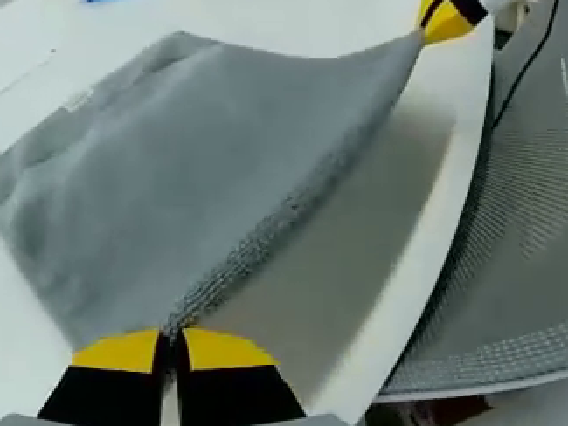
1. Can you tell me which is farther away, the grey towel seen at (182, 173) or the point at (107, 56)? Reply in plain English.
That would be the point at (107, 56).
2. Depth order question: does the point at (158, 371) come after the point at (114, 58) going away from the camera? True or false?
false
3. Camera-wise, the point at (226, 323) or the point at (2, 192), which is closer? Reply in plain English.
The point at (226, 323) is in front.
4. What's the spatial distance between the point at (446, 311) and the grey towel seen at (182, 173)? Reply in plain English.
The distance is about 216 mm.
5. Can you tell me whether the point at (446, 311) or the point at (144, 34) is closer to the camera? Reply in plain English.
Should be the point at (446, 311).
